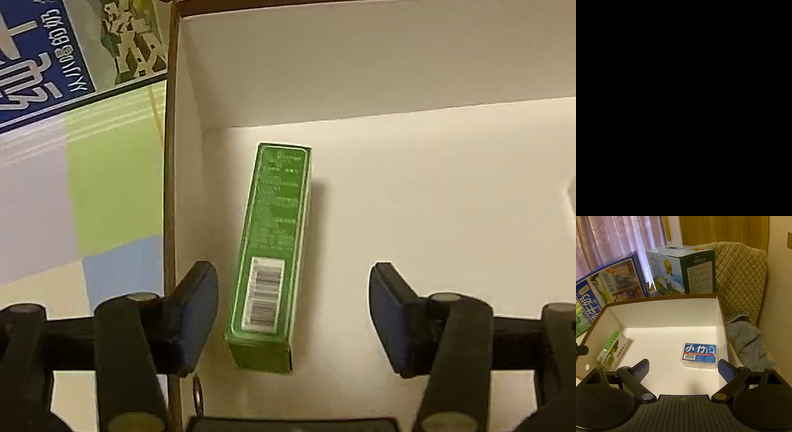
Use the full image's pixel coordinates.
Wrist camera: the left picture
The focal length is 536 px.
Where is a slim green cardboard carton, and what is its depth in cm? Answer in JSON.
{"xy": [273, 254], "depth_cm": 25.8}
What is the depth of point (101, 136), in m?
0.376
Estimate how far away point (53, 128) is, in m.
0.380
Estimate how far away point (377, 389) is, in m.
0.268
